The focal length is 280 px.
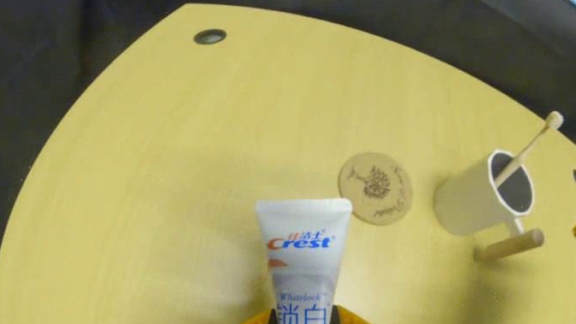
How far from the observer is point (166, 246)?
0.257 metres

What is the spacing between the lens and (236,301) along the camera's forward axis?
23.5cm

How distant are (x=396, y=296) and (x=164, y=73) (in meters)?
0.473

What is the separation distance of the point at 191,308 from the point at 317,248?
199 mm

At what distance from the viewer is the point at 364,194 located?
31.5 centimetres

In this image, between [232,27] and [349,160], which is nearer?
[349,160]

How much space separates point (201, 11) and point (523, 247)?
2.337 ft

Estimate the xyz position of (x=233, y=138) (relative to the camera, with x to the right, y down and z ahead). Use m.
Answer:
(-0.068, -0.035, 0.337)

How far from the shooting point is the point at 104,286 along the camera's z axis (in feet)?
0.718

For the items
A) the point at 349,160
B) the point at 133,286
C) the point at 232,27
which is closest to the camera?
the point at 133,286

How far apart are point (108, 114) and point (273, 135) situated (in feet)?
0.803

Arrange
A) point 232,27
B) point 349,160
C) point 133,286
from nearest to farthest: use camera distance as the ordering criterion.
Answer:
point 133,286, point 349,160, point 232,27

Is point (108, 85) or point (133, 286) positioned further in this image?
point (108, 85)

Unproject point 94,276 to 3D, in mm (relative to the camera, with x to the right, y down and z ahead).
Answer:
(-218, 132, 222)

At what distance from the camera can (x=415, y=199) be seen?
0.322 m

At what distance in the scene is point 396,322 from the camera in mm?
236

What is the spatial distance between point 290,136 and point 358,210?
5.30 inches

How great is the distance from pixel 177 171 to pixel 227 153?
6.5 centimetres

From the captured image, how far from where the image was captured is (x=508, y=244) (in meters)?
0.225

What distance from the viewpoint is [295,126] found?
0.358 meters

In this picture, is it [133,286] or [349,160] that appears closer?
[133,286]

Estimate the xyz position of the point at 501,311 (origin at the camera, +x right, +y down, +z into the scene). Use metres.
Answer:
(0.300, 0.222, 0.238)

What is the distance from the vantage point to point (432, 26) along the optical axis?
1.554ft
